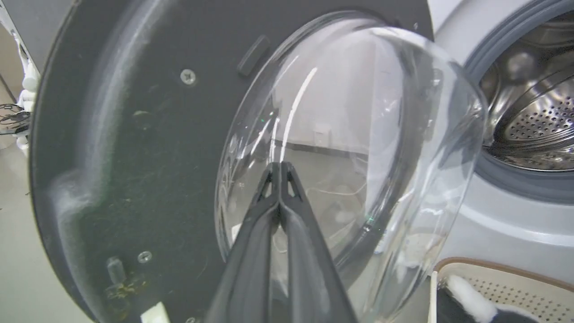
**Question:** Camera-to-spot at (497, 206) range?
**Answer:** 40.0 cm.

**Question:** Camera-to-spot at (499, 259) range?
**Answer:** 42.7 cm.

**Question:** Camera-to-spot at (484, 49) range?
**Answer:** 31.5 cm.

